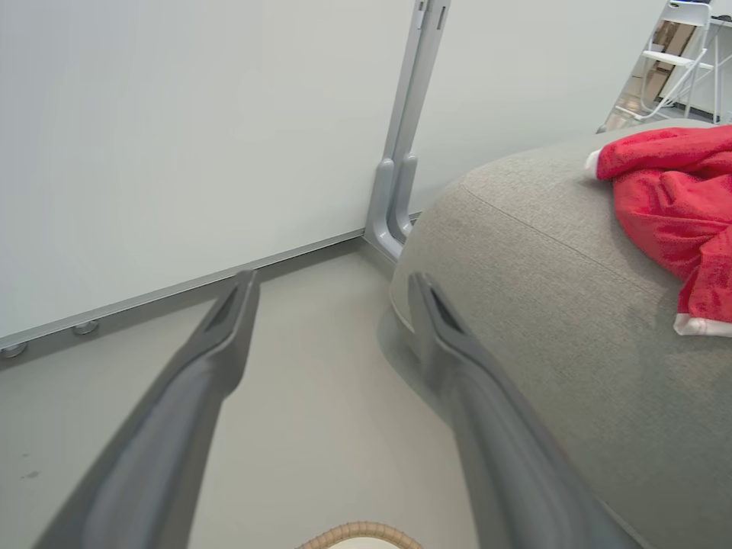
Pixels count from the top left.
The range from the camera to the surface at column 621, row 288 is thirty-seven centimetres.
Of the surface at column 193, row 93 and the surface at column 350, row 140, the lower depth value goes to the surface at column 193, row 93.
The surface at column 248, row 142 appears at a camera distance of fifty-two centimetres.
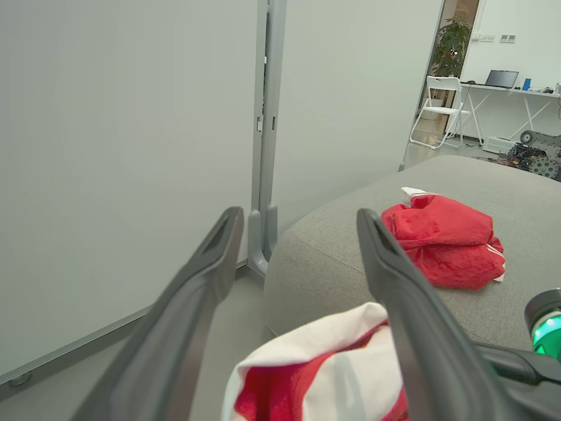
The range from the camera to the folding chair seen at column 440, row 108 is three hundred twenty-four centimetres.
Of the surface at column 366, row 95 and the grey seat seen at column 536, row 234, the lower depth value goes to the grey seat seen at column 536, row 234.
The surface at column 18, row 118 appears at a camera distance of forty centimetres.
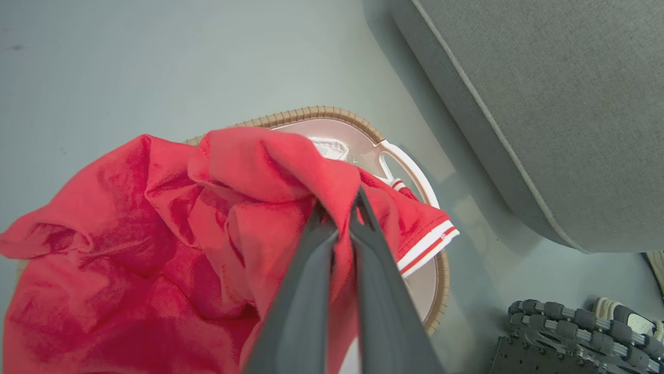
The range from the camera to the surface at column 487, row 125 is thirty-eight centimetres.
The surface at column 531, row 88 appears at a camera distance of thirty-one centimetres.
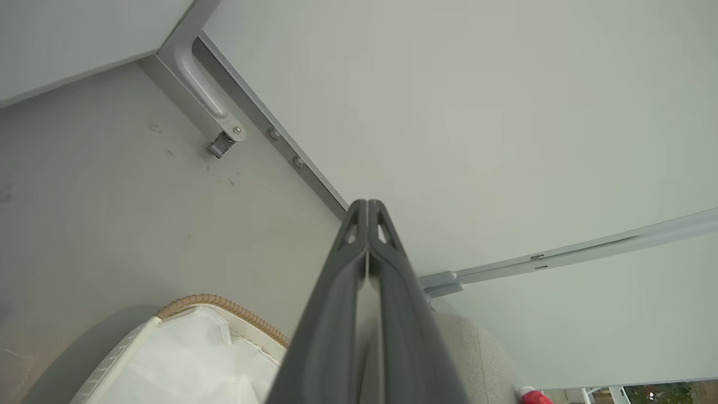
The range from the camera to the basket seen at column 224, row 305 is thirty-five centimetres.
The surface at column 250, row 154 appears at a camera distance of sixty-six centimetres.
